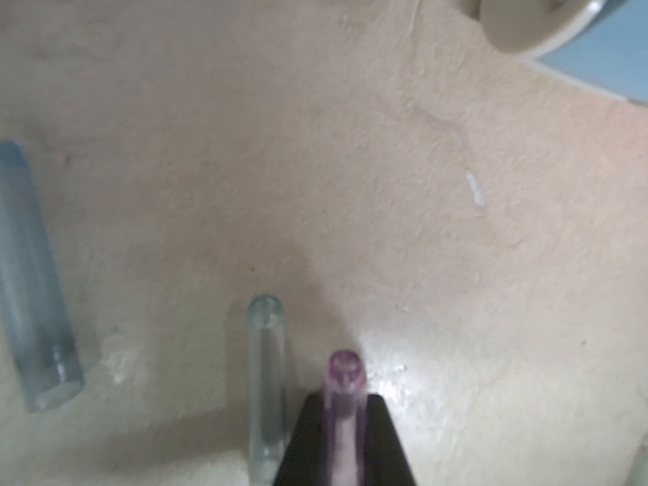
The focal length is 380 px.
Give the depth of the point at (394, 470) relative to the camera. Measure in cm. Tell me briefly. About 7.4 cm from the camera.
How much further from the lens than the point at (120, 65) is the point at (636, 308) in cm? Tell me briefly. Looks like 3.8 cm.
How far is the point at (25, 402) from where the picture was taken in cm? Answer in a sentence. The depth is 7.9 cm.
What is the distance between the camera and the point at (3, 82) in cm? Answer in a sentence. The camera is 6.8 cm from the point at (3, 82).
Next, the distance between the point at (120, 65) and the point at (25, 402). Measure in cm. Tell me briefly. 6.2 cm
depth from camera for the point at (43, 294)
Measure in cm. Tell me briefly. 7.6 cm.
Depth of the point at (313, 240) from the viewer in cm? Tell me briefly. Roughly 8.4 cm from the viewpoint.
